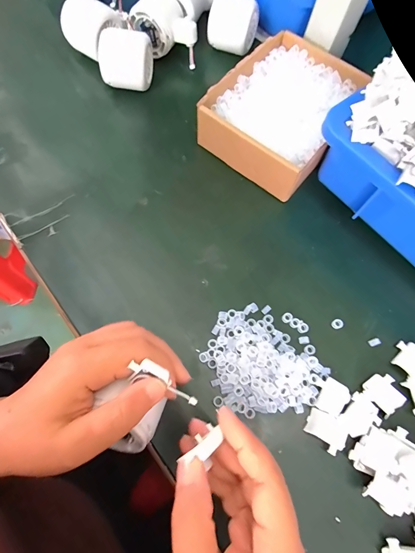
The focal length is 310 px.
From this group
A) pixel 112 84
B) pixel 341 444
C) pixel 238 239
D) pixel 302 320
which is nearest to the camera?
pixel 341 444

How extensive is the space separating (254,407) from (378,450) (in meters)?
0.103

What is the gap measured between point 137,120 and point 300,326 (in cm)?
31.5

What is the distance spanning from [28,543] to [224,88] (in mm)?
481

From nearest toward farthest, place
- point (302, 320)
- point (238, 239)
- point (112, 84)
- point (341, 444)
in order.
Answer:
point (341, 444)
point (302, 320)
point (238, 239)
point (112, 84)

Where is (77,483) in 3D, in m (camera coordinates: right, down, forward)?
(-0.127, 0.201, 0.303)

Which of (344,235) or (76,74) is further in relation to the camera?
(76,74)

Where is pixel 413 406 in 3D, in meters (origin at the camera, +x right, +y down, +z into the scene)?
(0.182, 0.115, 0.276)

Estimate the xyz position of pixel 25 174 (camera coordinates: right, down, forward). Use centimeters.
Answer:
(-19.8, -11.1, 33.9)

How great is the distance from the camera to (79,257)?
316 millimetres

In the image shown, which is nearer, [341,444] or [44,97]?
[341,444]

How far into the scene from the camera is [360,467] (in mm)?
254

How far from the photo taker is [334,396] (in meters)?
0.276

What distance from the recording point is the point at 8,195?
0.325 m

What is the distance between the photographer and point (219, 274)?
0.315m

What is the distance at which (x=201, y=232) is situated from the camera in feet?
1.105

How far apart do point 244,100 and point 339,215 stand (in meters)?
0.171

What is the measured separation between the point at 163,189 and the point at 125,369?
0.219m

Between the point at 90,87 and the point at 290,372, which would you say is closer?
the point at 290,372

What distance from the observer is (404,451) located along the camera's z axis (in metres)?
0.255

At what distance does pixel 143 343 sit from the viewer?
21.1 cm

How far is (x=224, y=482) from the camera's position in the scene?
205 millimetres

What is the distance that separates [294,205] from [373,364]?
184 millimetres
